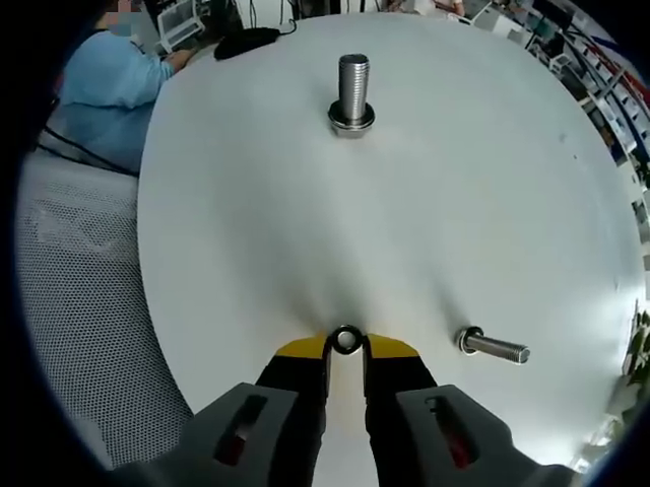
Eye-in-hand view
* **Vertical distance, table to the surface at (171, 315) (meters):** 0.000
